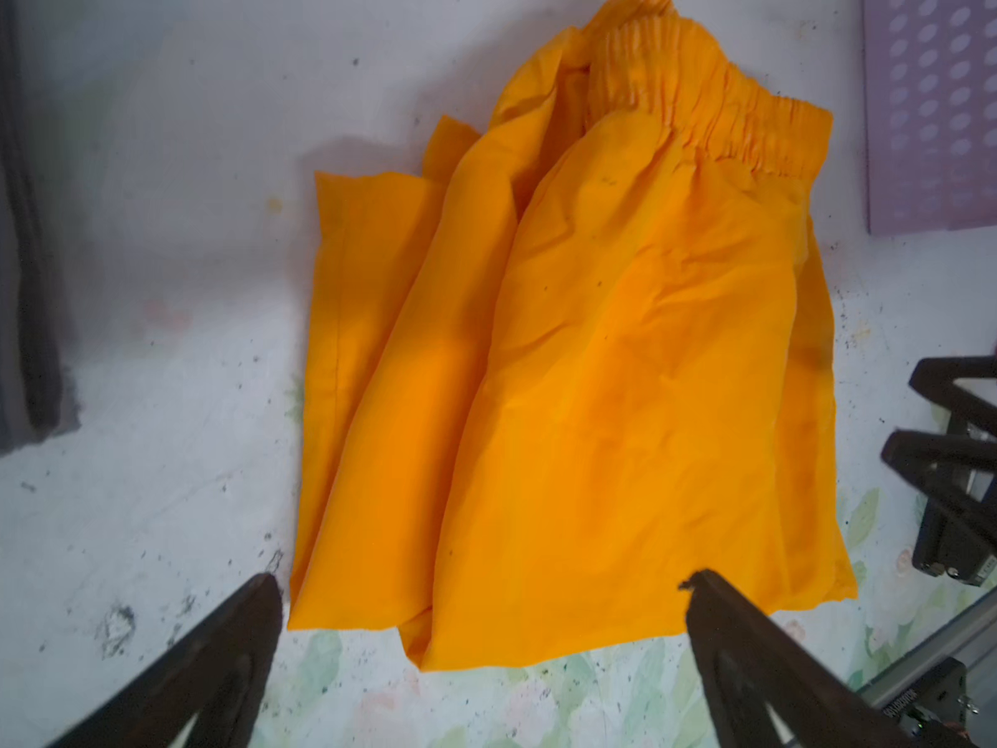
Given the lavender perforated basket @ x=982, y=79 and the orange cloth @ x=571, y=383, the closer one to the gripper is the orange cloth.
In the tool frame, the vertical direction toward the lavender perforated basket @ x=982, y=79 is up.
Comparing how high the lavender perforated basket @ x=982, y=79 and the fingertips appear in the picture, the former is higher.
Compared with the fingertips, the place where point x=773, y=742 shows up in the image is lower.
